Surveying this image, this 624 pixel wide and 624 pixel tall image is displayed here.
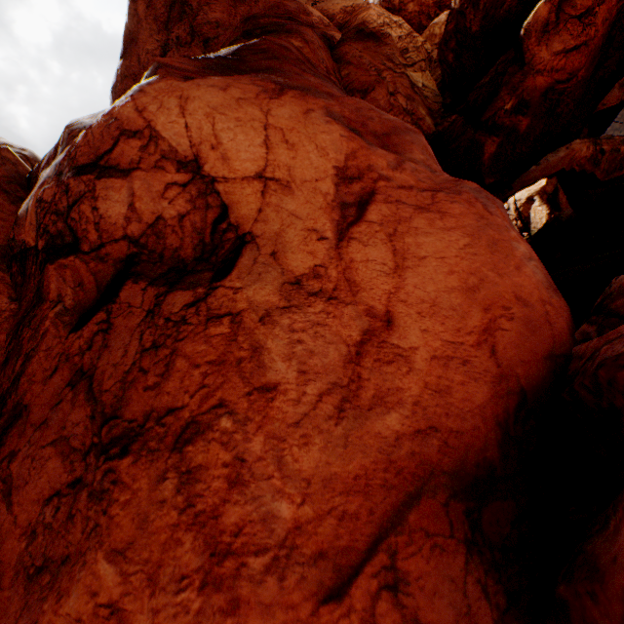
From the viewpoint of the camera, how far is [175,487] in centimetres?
477

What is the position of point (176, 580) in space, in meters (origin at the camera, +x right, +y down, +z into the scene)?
(-1.79, 3.56, 4.14)

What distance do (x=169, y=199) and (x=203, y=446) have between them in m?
5.84

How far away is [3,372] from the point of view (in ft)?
25.6

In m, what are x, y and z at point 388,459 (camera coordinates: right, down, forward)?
(1.32, 2.55, 5.39)

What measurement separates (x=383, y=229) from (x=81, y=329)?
7.54m

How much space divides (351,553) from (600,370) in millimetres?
4949

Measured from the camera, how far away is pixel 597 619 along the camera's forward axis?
3.92 metres

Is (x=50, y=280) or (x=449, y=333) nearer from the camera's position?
(x=449, y=333)

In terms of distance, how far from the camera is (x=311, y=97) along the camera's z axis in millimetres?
8820

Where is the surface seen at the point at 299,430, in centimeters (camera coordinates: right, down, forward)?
(-21, 199, 525)

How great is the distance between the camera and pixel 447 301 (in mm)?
6840

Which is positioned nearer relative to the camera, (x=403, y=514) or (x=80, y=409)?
(x=403, y=514)

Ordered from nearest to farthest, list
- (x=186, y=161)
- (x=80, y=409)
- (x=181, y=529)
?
(x=181, y=529) < (x=80, y=409) < (x=186, y=161)

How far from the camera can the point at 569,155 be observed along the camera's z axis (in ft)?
61.6

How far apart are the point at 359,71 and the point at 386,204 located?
18.7m

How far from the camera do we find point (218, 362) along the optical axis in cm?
571

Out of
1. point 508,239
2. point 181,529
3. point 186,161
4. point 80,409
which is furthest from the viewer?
point 508,239

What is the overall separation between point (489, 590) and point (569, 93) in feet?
72.4

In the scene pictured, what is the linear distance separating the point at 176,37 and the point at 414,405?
95.7 feet

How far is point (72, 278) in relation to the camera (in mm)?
7898

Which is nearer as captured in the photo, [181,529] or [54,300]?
[181,529]

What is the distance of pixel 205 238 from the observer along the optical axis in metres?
7.52
